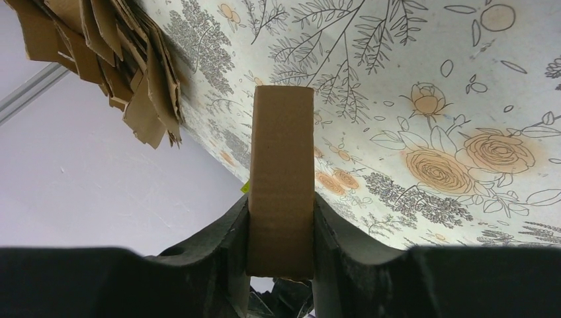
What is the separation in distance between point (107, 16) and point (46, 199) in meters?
0.666

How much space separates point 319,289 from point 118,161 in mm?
805

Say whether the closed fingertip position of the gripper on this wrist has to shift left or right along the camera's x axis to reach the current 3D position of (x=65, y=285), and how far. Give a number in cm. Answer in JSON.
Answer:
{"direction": "left", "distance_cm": 2.3}

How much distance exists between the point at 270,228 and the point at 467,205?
0.426 feet

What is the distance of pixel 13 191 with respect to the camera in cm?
68.7

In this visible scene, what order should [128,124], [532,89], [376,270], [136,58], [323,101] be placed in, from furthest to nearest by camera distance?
1. [136,58]
2. [128,124]
3. [323,101]
4. [532,89]
5. [376,270]

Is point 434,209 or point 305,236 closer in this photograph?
point 305,236

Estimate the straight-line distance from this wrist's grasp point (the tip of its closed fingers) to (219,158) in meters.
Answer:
0.557

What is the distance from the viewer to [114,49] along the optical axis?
25.9 centimetres

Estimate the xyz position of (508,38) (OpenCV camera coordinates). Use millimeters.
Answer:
(72, -39, 90)

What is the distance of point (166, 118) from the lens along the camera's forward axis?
0.344m

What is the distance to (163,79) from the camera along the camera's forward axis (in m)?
0.307

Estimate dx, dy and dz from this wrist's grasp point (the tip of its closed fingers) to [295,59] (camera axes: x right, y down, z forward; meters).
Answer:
(0.008, -0.081, 0.026)

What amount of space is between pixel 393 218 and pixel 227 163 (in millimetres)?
471

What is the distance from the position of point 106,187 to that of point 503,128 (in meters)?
0.839

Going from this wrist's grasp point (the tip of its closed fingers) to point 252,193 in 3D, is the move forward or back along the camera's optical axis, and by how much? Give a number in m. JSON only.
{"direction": "back", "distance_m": 0.029}

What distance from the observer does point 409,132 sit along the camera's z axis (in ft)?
0.519

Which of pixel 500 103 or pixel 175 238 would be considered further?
pixel 175 238

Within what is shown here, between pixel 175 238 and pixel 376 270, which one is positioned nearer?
pixel 376 270

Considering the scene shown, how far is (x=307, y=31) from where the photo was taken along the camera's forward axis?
0.489ft

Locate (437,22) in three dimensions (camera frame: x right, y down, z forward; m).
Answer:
(0.055, -0.050, 0.101)

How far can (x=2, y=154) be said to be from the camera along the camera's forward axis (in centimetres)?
69.2

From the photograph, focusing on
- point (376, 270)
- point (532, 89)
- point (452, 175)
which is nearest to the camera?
point (376, 270)

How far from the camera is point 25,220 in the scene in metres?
0.686

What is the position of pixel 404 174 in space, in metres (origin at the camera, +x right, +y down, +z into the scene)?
(0.083, 0.008, 0.194)

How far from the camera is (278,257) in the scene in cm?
11.6

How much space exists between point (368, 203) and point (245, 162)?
287mm
